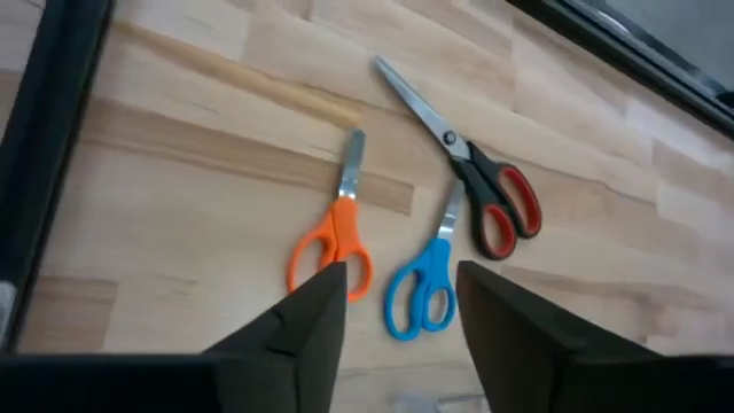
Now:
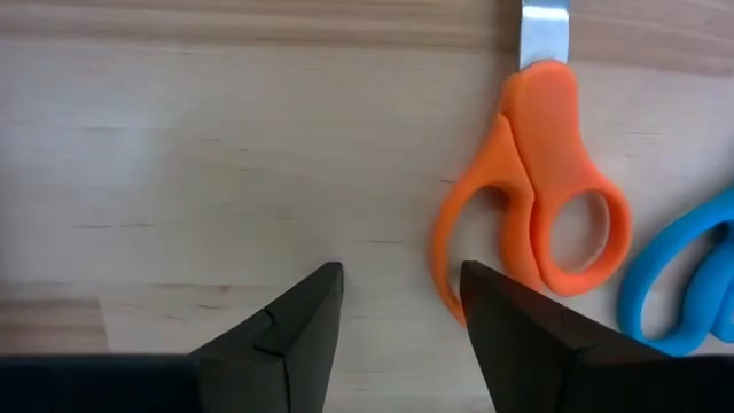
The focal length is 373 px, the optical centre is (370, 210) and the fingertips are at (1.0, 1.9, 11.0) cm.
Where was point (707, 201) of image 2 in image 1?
[412, 262]
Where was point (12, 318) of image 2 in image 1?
[56, 288]
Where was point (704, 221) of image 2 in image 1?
[410, 268]
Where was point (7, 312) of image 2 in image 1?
[55, 284]
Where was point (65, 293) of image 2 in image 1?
[100, 276]
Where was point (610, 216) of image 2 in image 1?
[368, 263]
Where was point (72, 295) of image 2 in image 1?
[103, 278]
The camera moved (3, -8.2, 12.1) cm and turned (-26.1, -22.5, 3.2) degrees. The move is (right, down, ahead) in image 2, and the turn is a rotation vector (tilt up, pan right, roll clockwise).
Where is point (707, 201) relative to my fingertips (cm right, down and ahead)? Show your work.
Same point in image 1: (412, 262)
Lens distortion: small
With the camera's turn undone = (412, 262) rotated by (26.1, 22.5, -3.2) degrees = (583, 72)
Parallax in y = 72 - 201 = -129 px
Pixels from centre = 72 - 210 = -138 px
Depth = (focal length * move down - pixels from centre * move ahead) / parallax = (373 * (-8.2) - (-138) * 12.1) / (-129) = (-3058.6 - (-1669.8)) / (-129) = -1388.8 / (-129) = 10.8 cm
Right of the camera = (x - centre x) * depth / focal length = (707 - 370) * 10.8 / 373 = 9.8 cm
Down from the camera = (y - centre y) * depth / focal length = (201 - 210) * 10.8 / 373 = -0.3 cm
From the fingertips = (right, down, depth) - fingertips = (9.8, -0.3, 10.8) - (1.0, 1.9, 11.0) = (8.8, -2.2, -0.2) cm
Between the fingers? no
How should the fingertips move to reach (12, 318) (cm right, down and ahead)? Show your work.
Same point in image 1: (56, 288)
Lens distortion: small
With the camera's turn undone = (56, 288) rotated by (26.1, 22.5, -3.2) degrees = (252, 125)
Parallax in x = 252 - 12 = 240 px
Pixels from centre = 252 - 370 = -118 px
Depth = (focal length * move right - pixels from centre * move ahead) / parallax = (373 * 3 - (-118) * 12.1) / 240 = (1119 - (-1427.8)) / 240 = 2546.8 / 240 = 10.6 cm
Right of the camera = (x - centre x) * depth / focal length = (12 - 370) * 10.6 / 373 = -10.2 cm
Down from the camera = (y - centre y) * depth / focal length = (318 - 210) * 10.6 / 373 = 3.1 cm
From the fingertips = (right, down, depth) - fingertips = (-10.2, 3.1, 10.6) - (1.0, 1.9, 11.0) = (-11.2, 1.2, -0.4) cm
Between the fingers? no
